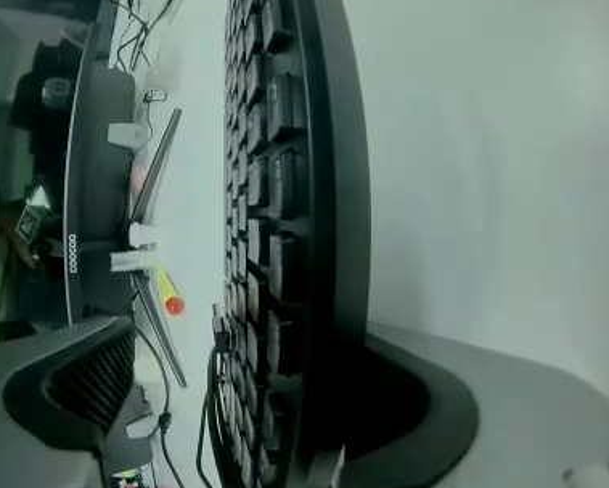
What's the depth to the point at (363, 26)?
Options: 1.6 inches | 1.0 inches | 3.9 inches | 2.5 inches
3.9 inches
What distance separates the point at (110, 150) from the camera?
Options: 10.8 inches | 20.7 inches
10.8 inches
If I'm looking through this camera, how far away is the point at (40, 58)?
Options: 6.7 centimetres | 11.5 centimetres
11.5 centimetres
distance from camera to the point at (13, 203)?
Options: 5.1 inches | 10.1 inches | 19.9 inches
5.1 inches
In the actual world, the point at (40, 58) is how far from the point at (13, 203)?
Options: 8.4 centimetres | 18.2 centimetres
18.2 centimetres
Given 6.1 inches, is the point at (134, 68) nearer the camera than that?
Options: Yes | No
No
